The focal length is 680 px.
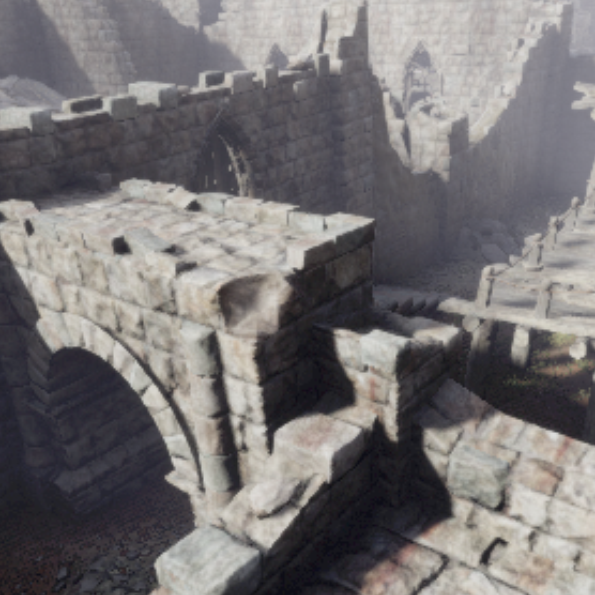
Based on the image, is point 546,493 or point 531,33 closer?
point 546,493

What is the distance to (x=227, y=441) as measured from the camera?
7.67 meters

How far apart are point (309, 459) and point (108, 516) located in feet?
19.0

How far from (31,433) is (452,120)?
15236mm

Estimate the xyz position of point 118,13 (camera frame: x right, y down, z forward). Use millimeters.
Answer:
(-8437, -13532, 34779)

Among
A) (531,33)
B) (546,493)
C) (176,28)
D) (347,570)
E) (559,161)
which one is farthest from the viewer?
(176,28)

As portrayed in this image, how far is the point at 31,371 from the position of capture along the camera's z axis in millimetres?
10430

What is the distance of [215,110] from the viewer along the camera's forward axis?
44.3ft

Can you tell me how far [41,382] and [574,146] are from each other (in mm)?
25807

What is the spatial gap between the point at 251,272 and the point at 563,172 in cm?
2626

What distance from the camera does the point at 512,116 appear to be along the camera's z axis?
25613mm

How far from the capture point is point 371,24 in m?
32.2

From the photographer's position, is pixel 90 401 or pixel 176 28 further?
pixel 176 28

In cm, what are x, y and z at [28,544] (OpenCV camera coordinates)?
(-412, 386, 1077)

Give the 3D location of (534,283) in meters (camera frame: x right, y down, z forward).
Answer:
(4.90, -0.26, 13.78)

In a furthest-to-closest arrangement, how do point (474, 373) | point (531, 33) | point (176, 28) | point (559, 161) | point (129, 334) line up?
1. point (176, 28)
2. point (559, 161)
3. point (531, 33)
4. point (474, 373)
5. point (129, 334)

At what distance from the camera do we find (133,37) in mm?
35596

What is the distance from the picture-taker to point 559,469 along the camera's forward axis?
6.63 metres

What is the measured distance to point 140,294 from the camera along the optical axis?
312 inches

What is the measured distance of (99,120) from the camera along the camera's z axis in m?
11.5

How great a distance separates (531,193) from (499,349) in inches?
600

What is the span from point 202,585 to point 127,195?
6418 mm
